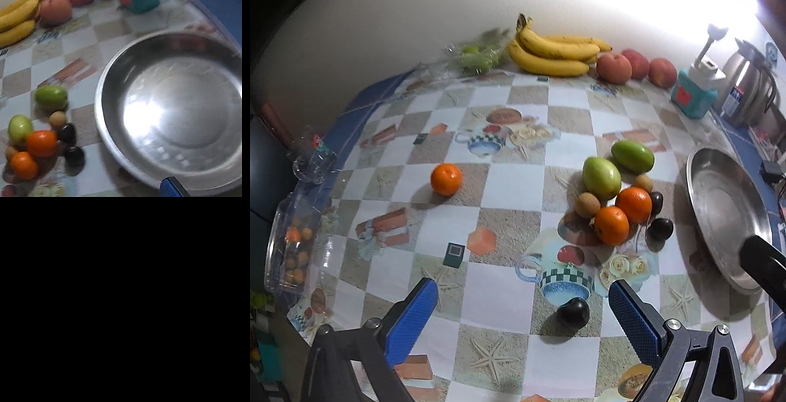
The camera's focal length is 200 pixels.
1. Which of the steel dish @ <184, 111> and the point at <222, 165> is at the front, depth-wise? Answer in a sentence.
The nearer one is the point at <222, 165>.
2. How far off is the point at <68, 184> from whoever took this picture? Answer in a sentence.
The depth is 221 millimeters.
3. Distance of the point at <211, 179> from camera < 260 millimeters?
yes
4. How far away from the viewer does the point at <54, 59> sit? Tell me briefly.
Looks like 350 millimeters.
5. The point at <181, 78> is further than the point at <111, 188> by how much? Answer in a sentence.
Depth difference is 74 millimeters.
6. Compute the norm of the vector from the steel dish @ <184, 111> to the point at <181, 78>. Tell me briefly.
Close to 54 millimeters.
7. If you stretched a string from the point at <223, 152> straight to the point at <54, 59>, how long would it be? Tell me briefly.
309 millimeters
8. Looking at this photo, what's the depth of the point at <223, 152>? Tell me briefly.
Roughly 217 millimeters from the viewpoint.
